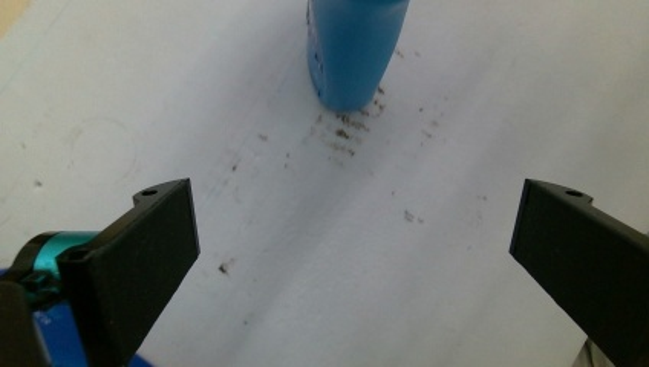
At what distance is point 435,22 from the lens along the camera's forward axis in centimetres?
26.5

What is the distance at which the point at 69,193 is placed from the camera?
248 millimetres

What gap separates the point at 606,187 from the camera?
0.845ft

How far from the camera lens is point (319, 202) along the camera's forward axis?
0.827ft

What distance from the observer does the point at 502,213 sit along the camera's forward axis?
25.5cm

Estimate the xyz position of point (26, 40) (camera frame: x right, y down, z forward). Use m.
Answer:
(-0.231, -0.111, 0.257)

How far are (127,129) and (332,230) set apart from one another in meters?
0.175

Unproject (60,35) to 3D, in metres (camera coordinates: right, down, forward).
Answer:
(-0.206, -0.116, 0.258)

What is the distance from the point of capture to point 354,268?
0.249 meters

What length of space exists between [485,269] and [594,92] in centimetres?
16.7

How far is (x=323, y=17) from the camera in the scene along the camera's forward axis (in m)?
0.150

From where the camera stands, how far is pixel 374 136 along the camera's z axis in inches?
10.11

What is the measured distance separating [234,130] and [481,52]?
204 mm

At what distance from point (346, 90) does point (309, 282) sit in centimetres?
14.0
